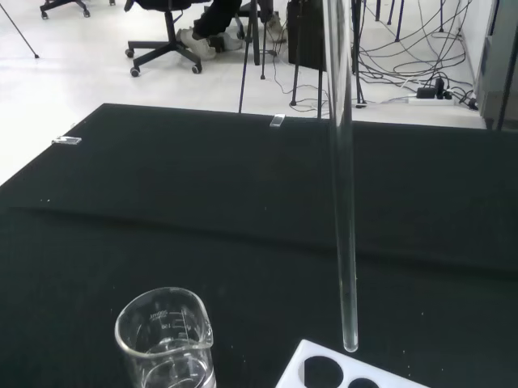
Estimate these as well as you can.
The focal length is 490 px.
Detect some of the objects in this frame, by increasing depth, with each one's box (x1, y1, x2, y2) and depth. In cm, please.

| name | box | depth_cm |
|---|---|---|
| glass beaker | [115, 288, 216, 388] | 42.1 |
| white power strip | [408, 97, 456, 107] | 257.7 |

